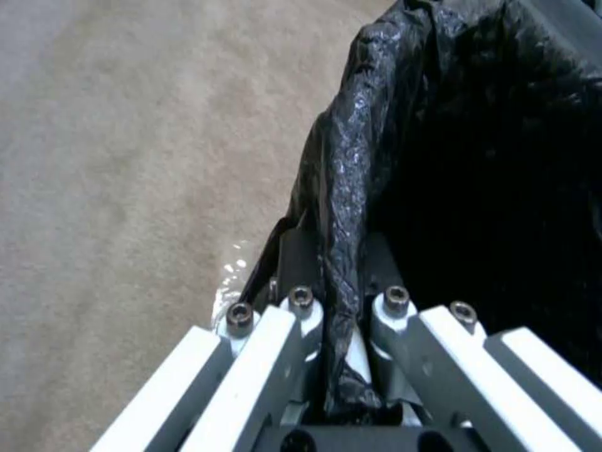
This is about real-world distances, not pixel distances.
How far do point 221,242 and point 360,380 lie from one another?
15.52 inches

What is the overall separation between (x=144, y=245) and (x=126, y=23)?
409 millimetres

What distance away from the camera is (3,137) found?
0.409 meters

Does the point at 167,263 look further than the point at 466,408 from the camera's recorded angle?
Yes

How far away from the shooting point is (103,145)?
0.458 m

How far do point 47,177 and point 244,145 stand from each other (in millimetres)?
292

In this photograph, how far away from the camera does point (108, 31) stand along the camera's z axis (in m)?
0.582

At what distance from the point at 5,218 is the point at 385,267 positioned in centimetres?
46.4

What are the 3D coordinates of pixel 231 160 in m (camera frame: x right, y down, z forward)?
(-0.124, -0.085, 0.535)

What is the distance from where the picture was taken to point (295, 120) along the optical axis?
65.5cm

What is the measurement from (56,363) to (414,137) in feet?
1.240

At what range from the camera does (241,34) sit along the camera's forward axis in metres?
0.740

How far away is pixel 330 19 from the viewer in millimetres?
971

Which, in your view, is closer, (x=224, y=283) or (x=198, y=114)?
(x=224, y=283)

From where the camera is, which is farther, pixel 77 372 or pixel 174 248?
pixel 174 248

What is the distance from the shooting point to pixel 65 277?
356mm

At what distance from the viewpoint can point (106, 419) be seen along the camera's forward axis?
0.310m

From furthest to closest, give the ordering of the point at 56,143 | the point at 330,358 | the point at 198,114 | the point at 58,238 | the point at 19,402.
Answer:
the point at 198,114
the point at 56,143
the point at 58,238
the point at 19,402
the point at 330,358

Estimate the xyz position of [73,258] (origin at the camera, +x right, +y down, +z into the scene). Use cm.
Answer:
(-27.8, 3.0, 36.8)

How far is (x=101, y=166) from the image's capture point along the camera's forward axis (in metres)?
0.440

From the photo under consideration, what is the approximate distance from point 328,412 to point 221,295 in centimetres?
35.2

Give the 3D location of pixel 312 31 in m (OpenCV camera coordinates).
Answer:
(0.030, -0.419, 0.883)

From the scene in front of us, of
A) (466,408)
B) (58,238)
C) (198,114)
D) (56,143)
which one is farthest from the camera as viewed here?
(198,114)
